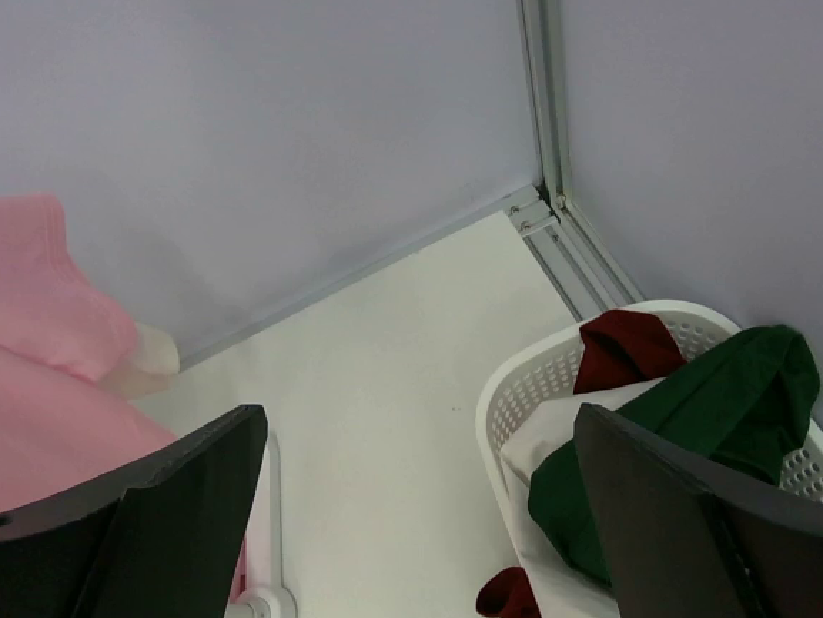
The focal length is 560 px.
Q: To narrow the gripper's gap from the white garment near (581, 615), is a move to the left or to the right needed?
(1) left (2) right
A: (2)
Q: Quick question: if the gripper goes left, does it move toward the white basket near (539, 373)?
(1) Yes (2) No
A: (2)
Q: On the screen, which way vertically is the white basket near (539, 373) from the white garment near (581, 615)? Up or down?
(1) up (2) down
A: (1)
